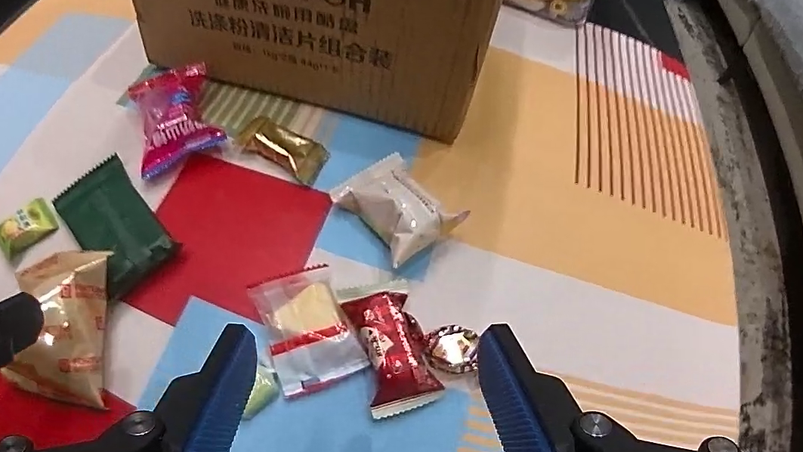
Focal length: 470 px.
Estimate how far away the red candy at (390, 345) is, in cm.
22.5
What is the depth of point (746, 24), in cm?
90.6
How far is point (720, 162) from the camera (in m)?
0.87
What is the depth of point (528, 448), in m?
0.08
